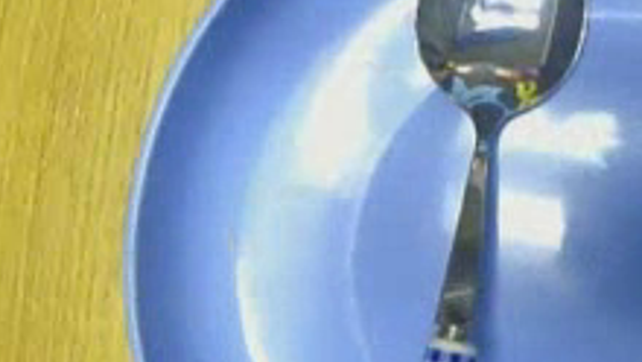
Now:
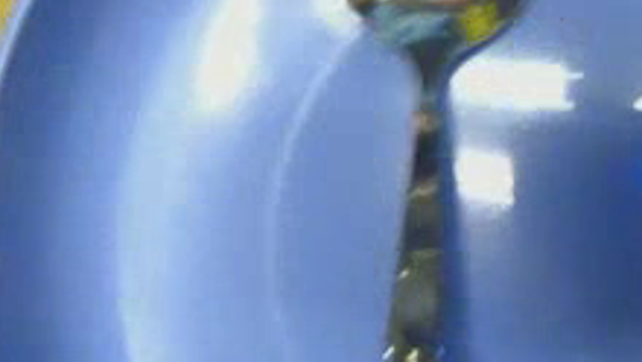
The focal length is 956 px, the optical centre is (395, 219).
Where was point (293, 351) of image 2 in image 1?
[358, 334]
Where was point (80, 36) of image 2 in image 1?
[209, 98]
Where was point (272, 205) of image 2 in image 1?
[346, 225]
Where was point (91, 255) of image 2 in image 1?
[211, 259]
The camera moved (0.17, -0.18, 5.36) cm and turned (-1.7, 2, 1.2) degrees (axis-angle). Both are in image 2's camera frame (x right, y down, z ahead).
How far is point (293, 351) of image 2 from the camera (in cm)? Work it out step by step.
In image 1: (358, 334)
Lens distortion: too large to triangulate
Depth ≈ 15.1 cm
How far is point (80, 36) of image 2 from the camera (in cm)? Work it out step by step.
In image 1: (209, 98)
Lens distortion: too large to triangulate
Depth ≈ 13.6 cm
